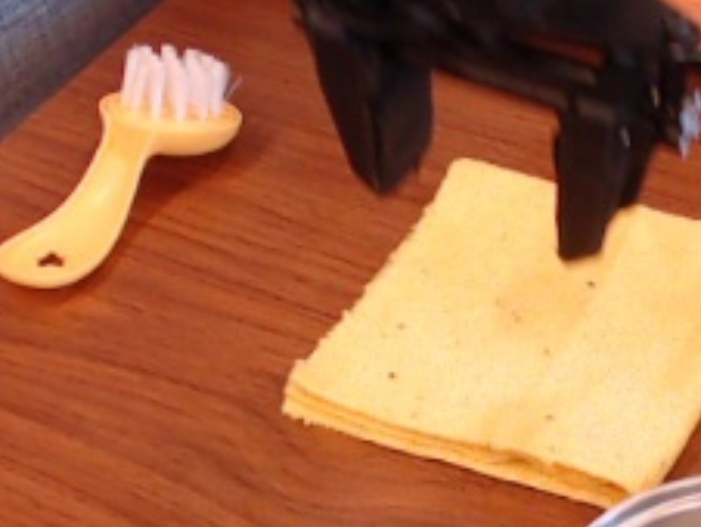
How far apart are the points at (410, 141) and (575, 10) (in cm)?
7.8
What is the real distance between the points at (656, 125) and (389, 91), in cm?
7.3
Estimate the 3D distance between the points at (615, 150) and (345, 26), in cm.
7.0
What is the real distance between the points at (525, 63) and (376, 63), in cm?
4.0
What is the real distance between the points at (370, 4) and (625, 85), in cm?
6.8
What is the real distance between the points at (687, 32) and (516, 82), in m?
0.046
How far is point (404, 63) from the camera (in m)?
0.457
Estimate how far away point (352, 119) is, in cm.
45.1
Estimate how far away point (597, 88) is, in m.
0.414
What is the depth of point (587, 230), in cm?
44.0
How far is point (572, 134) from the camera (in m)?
0.419
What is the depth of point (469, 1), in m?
0.410
